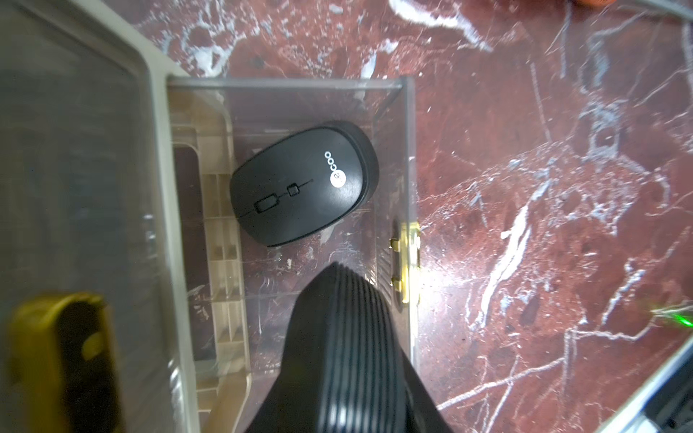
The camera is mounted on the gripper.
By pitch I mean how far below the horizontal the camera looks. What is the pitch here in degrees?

83 degrees

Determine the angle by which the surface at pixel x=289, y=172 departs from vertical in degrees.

79 degrees

